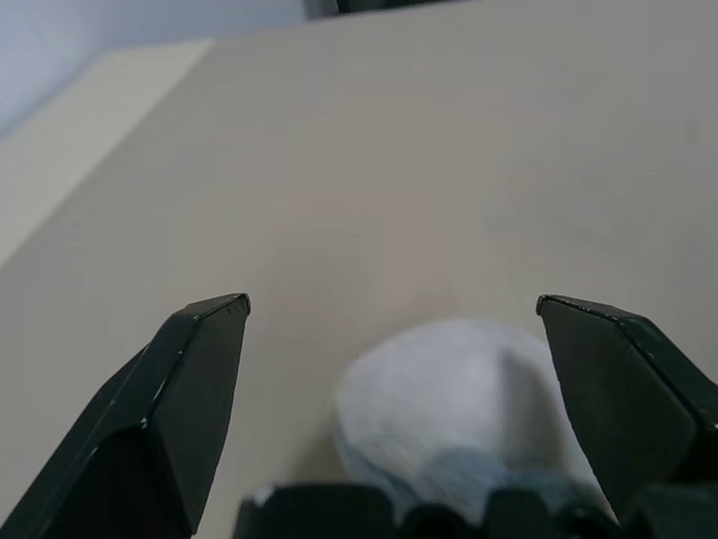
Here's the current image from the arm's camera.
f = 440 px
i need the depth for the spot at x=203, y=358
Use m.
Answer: 0.074m
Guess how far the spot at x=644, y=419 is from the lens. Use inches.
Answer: 2.7in
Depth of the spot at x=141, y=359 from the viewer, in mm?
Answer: 67mm
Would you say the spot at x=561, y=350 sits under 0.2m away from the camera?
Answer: yes
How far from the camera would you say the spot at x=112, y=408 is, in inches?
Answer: 2.4in
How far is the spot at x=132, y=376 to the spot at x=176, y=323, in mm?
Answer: 13mm
